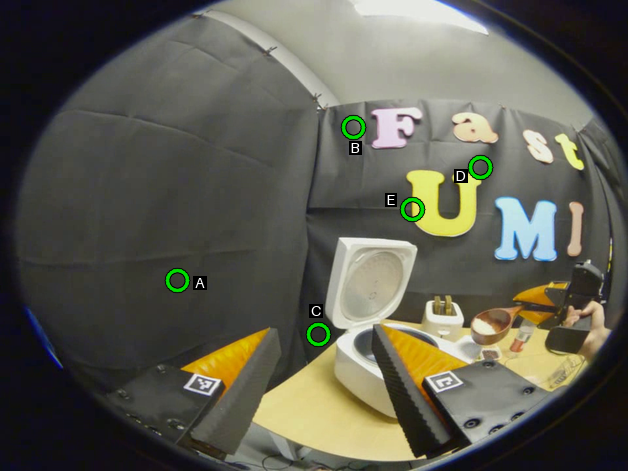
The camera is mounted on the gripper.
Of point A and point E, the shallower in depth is point A.
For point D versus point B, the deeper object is point B.
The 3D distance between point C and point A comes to 34.6 inches.
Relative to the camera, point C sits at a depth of 43.3 inches.
